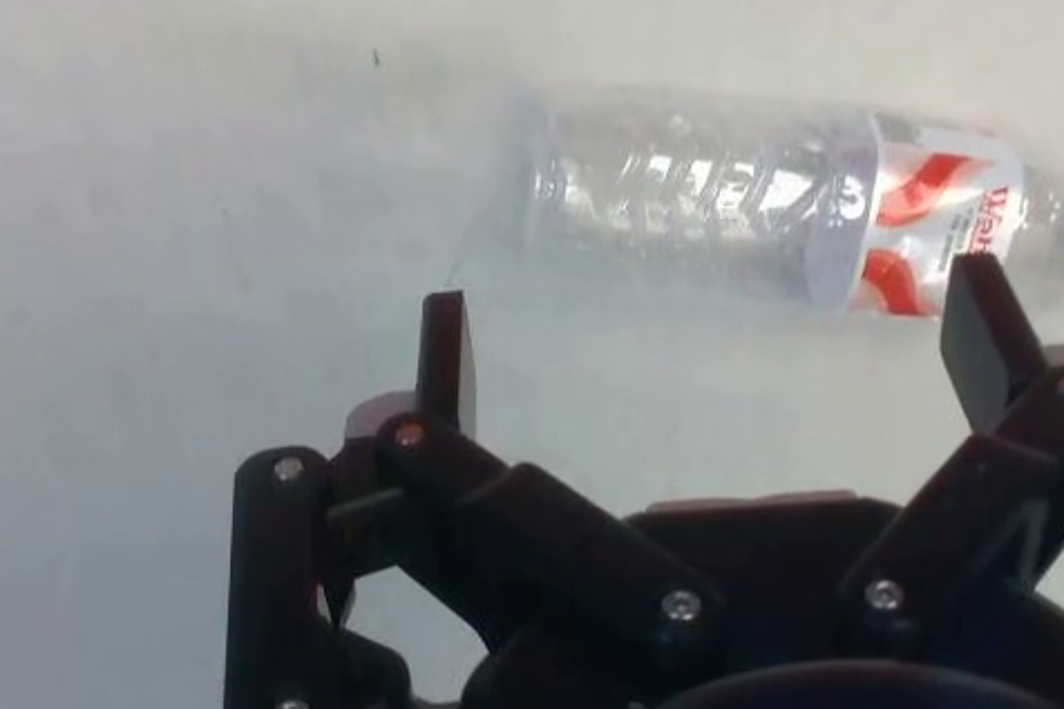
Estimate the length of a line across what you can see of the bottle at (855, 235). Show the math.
Actual size ≈ 6.4 cm
Edges: (843, 309), (876, 113)
Size in pixels = √((876 - 843)² + (309 - 113)²) = 199 px
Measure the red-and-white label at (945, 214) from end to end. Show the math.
Actual size ≈ 5.9 cm
Edges: (929, 314), (959, 131)
Size in pixels = √((959 - 929)² + (314 - 131)²) = 185 px
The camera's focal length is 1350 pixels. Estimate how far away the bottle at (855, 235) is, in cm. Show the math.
Distance = focal length × actual size / size in pixels = 1350 × 6.4 / 199 = 43.4 cm
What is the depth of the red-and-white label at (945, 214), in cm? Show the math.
Distance = focal length × actual size / size in pixels = 1350 × 5.9 / 185 = 43.1 cm
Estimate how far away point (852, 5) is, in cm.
45.9
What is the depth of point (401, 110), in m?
0.47
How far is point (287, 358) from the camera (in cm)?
52.3
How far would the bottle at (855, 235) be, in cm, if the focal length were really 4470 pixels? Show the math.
Distance = focal length × actual size / size in pixels = 4470 × 6.4 / 199 = 143.8 cm
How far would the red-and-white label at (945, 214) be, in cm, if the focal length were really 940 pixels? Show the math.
Distance = focal length × actual size / size in pixels = 940 × 5.9 / 185 = 30.0 cm
